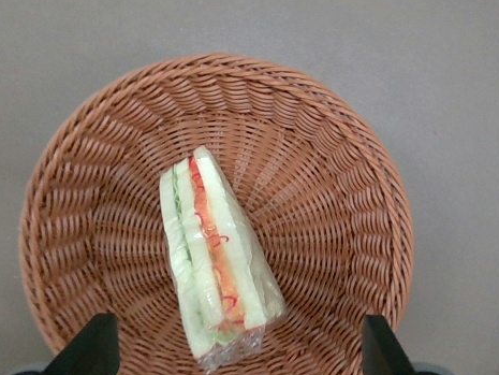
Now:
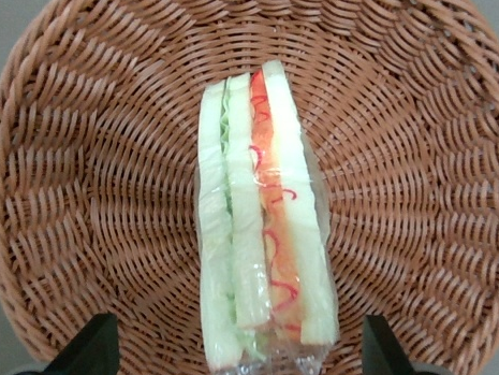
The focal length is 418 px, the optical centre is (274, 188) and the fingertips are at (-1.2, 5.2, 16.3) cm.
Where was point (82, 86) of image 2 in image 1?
[85, 172]
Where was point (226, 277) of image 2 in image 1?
[193, 301]
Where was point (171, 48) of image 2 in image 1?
[147, 136]
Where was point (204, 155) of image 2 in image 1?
[167, 225]
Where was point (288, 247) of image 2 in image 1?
[227, 273]
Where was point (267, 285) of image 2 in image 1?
[219, 300]
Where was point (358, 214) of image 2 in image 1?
[291, 233]
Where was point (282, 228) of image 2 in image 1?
[222, 262]
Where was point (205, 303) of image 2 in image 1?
[184, 319]
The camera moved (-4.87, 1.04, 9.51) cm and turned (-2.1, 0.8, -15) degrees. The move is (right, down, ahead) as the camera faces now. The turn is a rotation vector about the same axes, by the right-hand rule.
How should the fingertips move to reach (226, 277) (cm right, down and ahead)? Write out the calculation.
Same point in image 1: (193, 301)
Lens distortion: small
Without the rotation = (193, 301) rotated by (2.1, -0.8, 15) degrees = (163, 260)
Parallax in x = 163 - 226 = -63 px
Pixels from centre = 163 - 274 = -111 px
Depth = (focal length * move right - pixels from centre * move ahead) / parallax = (418 * (-4.87) - (-111) * 9.51) / (-63) = (-2035.66 - (-1055.61)) / (-63) = -980.05 / (-63) = 15.6 cm
Right of the camera = (x - centre x) * depth / focal length = (226 - 274) * 15.6 / 418 = -1.8 cm
Down from the camera = (y - centre y) * depth / focal length = (277 - 188) * 15.6 / 418 = 3.3 cm
From the fingertips = (right, down, depth) - fingertips = (-1.8, 3.3, 15.6) - (-1.2, 5.2, 16.3) = (-0.6, -1.9, -0.7) cm
Would closing now pinch that exact spot? no
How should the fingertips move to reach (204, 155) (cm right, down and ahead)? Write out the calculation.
Same point in image 1: (167, 225)
Lens distortion: small
Without the rotation = (167, 225) rotated by (2.1, -0.8, 15) degrees = (157, 180)
Parallax in x = 157 - 204 = -47 px
Pixels from centre = 157 - 274 = -117 px
Depth = (focal length * move right - pixels from centre * move ahead) / parallax = (418 * (-4.87) - (-117) * 9.51) / (-47) = (-2035.66 - (-1112.67)) / (-47) = -922.99 / (-47) = 19.6 cm
Right of the camera = (x - centre x) * depth / focal length = (204 - 274) * 19.6 / 418 = -3.3 cm
Down from the camera = (y - centre y) * depth / focal length = (155 - 188) * 19.6 / 418 = -1.5 cm
From the fingertips = (right, down, depth) - fingertips = (-3.3, -1.5, 19.6) - (-1.2, 5.2, 16.3) = (-2.1, -6.7, 3.3) cm
Would closing now pinch that exact spot? no
